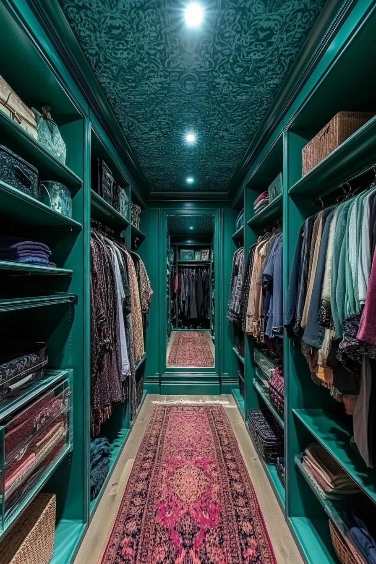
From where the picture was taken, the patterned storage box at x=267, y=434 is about 5.1 feet away.
